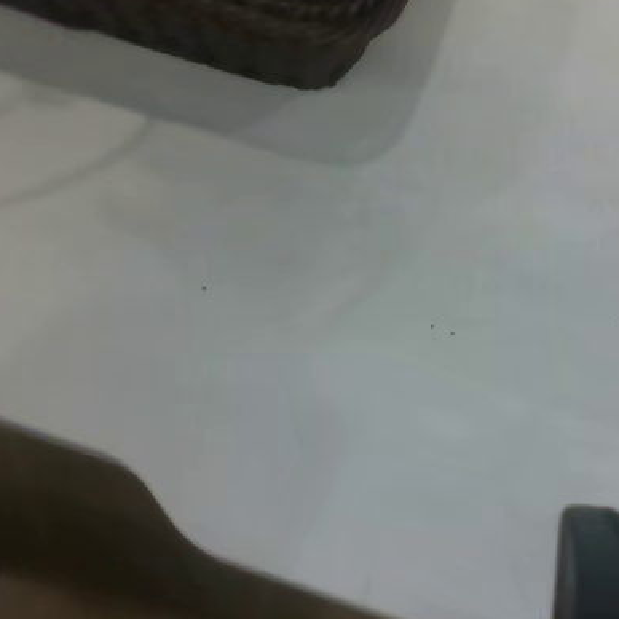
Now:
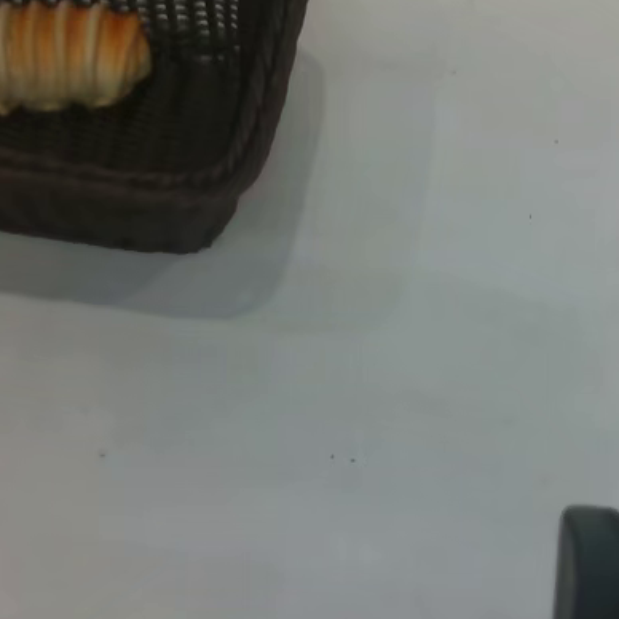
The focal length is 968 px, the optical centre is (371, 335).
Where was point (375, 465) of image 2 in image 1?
[473, 340]
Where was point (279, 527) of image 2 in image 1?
[367, 387]
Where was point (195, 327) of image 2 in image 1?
[309, 171]
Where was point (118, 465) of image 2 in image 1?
[217, 300]
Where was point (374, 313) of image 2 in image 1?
[495, 181]
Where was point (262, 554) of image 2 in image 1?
[347, 411]
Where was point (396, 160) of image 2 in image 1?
[546, 15]
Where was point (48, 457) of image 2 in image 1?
[150, 281]
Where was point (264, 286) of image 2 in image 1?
[384, 136]
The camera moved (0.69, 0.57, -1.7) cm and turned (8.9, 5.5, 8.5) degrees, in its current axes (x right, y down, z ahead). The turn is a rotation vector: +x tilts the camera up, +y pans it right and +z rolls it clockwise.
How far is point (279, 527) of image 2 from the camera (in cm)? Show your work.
Same point in image 1: (367, 387)
Lens distortion: small
Corrected for the turn = (367, 387) rotated by (-8.9, -5.5, -8.5) degrees = (292, 548)
Disparity in y = 548 - 527 = 21 px
Pixels from centre = 548 - 335 = 213 px
Depth = (focal length * move down - pixels from centre * move ahead) / disparity = (968 * 0.57 - 213 * (-1.7)) / 21 = (551.76 - (-362.1)) / 21 = 913.86 / 21 = 43.5 cm
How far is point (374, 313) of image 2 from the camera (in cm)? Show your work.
Same point in image 1: (495, 181)
Lens distortion: small
Corrected for the turn = (495, 181) rotated by (-8.9, -5.5, -8.5) degrees = (388, 323)
Disparity in x = 388 - 374 = 14 px
Pixels from centre = 388 - 371 = 17 px
Depth = (focal length * move right - pixels from centre * move ahead) / disparity = (968 * 0.69 - 17 * (-1.7)) / 14 = (667.92 - (-28.9)) / 14 = 696.82 / 14 = 49.8 cm
